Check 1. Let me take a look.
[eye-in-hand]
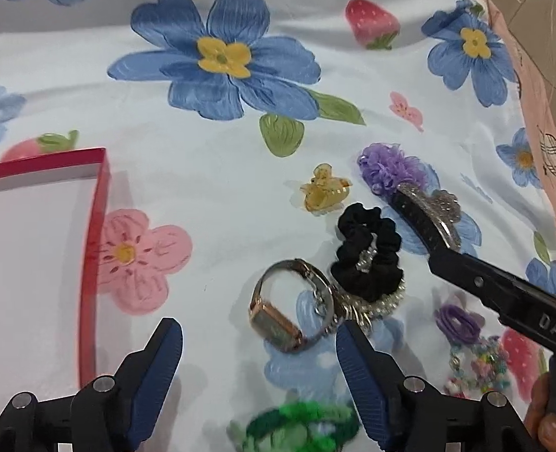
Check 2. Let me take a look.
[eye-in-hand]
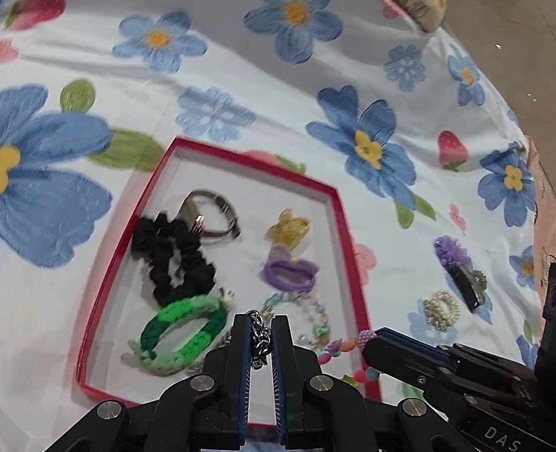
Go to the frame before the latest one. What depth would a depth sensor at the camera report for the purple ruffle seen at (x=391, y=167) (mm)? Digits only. 305
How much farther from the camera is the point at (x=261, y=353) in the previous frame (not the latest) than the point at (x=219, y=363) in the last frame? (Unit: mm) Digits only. 89
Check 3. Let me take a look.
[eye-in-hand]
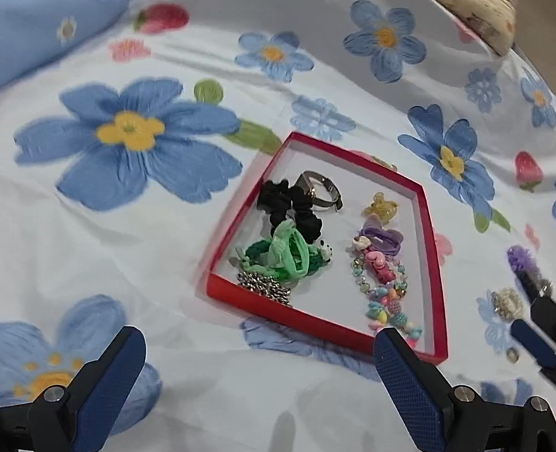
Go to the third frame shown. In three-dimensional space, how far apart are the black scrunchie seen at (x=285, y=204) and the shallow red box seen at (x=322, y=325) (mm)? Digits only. 133
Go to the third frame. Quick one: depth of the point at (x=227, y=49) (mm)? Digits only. 487
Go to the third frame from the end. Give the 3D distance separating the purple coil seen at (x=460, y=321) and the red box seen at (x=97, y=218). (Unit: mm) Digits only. 303
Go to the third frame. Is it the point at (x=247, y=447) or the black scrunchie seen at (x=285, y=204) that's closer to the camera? point at (x=247, y=447)
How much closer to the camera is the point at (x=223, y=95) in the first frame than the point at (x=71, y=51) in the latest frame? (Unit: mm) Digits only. 61
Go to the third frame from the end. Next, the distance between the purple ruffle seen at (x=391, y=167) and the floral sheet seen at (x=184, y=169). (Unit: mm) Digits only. 209
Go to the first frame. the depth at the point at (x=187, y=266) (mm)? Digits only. 195
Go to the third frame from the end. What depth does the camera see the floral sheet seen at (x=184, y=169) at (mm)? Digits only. 240
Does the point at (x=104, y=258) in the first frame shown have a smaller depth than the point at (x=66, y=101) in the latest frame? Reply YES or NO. YES
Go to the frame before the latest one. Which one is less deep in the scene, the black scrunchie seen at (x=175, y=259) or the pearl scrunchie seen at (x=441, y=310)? black scrunchie
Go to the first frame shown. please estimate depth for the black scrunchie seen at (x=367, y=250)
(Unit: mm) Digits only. 227
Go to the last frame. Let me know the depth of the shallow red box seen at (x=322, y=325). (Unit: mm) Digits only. 212
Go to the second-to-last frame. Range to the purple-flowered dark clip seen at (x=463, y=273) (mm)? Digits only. 452
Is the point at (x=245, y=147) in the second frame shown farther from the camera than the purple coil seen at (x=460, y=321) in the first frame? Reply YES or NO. YES
